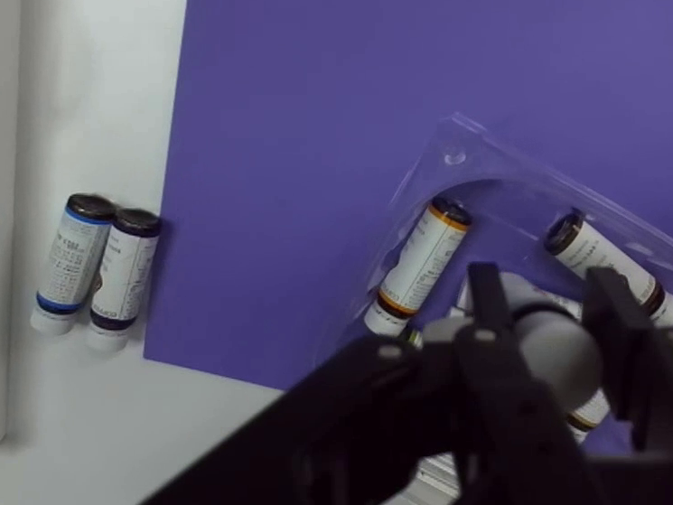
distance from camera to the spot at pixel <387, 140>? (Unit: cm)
34.3cm
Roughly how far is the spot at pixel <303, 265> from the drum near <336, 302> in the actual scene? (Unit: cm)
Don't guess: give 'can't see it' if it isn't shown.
can't see it
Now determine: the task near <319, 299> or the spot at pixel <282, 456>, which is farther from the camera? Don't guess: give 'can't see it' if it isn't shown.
can't see it
